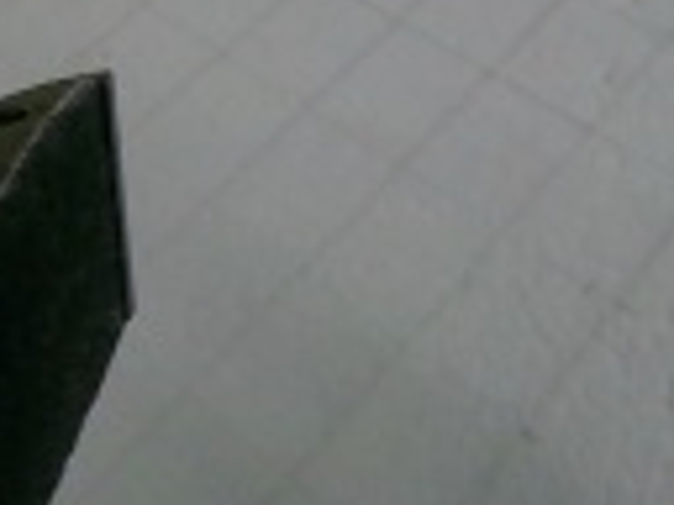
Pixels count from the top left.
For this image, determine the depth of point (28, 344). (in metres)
0.088 m.
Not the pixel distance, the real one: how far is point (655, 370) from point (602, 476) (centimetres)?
About 1.7 cm, straight-line.
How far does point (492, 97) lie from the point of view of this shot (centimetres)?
Maybe 18.4 cm.
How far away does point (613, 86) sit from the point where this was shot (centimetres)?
Somewhere near 18.3 cm.
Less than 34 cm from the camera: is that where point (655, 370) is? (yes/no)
Yes.
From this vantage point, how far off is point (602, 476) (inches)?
About 5.9 in from the camera.
